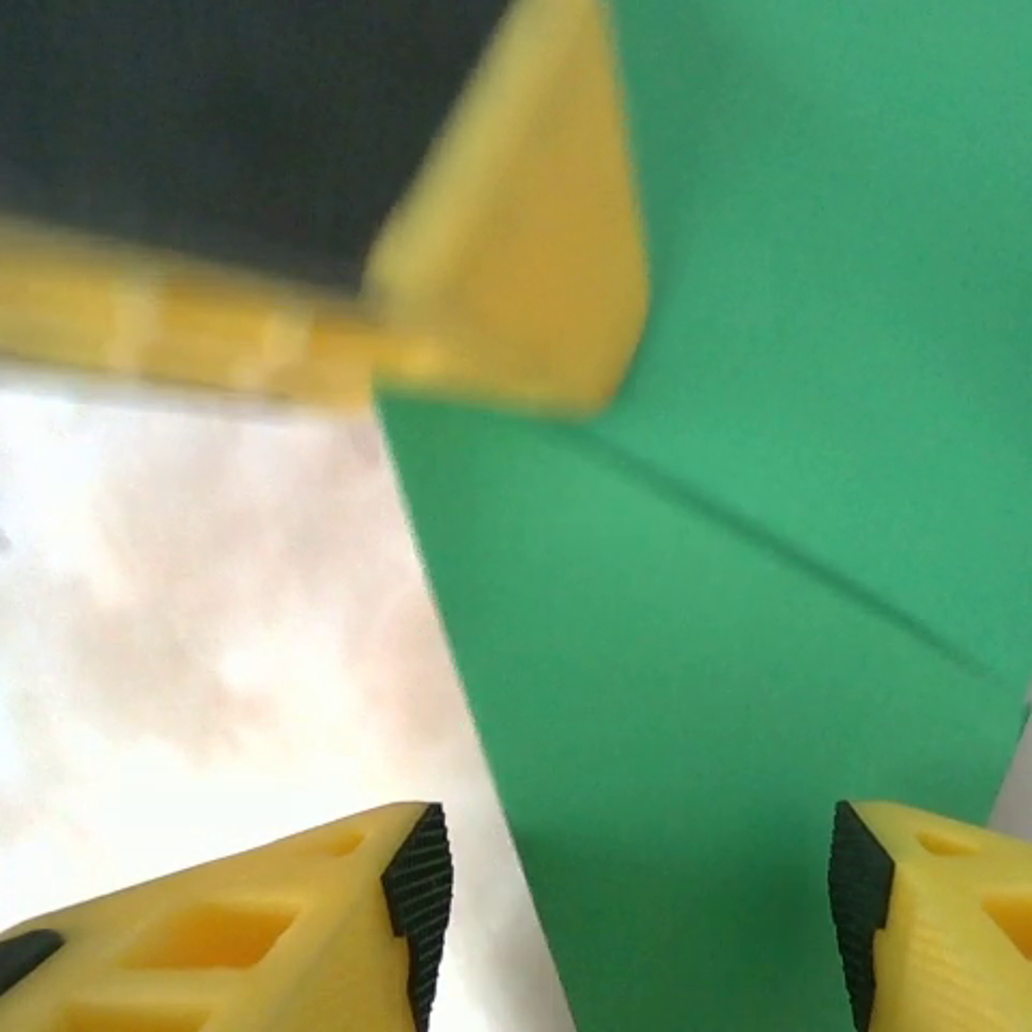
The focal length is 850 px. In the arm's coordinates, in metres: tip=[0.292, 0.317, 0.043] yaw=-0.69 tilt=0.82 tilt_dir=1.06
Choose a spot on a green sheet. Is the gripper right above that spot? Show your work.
Green sheet: pixel (757, 596)
Spot straight below the gripper: (655, 844)
Offset right in the image ≈ 0.014 m
Offset up in the image ≈ 0.030 m
Image right, in the arm's axes = (cos(yaw), sin(yaw)) = (cos(-0.69), sin(-0.69)) = (0.771, -0.637)
Image up, in the arm's axes = (-sin(yaw), cos(yaw)) = (0.637, 0.771)
Move = offset right · image right + offset up · image up = 0.014 · (0.771, -0.637) + 0.030 · (0.637, 0.771) = (0.030, 0.014) m
Target = tip + move = (0.292, 0.317) + (0.030, 0.014) = (0.322, 0.331) m
Distance to move = √(0.030² + 0.014²) = 0.033 m
Lined up (within 0.02 m)? 0.033 ≥ 0.02, so no
